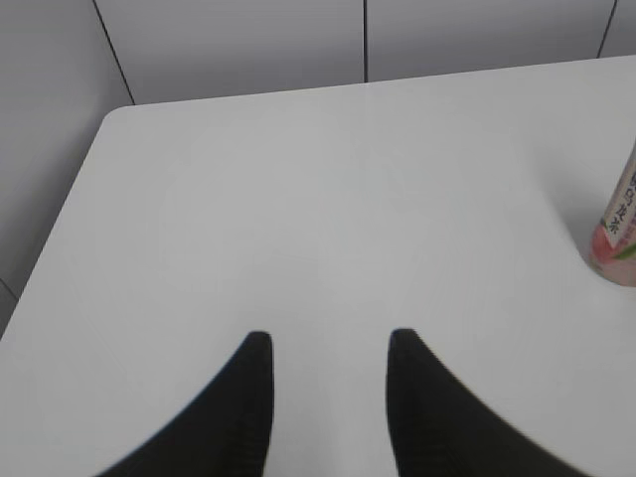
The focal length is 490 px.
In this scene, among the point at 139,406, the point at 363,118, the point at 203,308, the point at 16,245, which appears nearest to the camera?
the point at 139,406

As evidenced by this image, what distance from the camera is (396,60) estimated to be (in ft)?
2.677

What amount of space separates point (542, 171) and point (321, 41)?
0.406 meters

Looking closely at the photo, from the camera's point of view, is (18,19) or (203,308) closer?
(203,308)

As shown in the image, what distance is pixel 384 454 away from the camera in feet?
1.170

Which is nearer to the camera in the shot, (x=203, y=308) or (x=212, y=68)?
(x=203, y=308)

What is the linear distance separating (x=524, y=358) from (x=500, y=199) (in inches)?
7.84

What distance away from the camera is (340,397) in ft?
1.282

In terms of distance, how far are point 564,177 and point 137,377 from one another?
0.495 meters

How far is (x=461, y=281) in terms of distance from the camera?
0.465 m

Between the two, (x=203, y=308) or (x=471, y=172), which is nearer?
(x=203, y=308)

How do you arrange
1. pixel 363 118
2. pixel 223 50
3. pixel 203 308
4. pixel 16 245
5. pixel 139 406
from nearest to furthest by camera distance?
pixel 139 406, pixel 203 308, pixel 16 245, pixel 363 118, pixel 223 50

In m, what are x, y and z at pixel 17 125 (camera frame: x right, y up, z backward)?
(-0.341, 0.110, -0.560)

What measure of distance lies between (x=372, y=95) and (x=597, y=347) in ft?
1.492

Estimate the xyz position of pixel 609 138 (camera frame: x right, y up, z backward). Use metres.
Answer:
(0.361, 0.104, -0.611)

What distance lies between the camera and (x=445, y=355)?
41.1 cm

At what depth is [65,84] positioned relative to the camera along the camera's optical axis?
0.655m

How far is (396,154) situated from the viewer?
0.617 metres

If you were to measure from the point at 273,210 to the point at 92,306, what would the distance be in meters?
0.208

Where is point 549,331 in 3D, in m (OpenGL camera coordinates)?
(0.197, -0.093, -0.421)

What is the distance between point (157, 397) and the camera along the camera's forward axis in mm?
404

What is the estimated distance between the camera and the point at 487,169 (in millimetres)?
583

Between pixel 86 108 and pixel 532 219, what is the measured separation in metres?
0.612
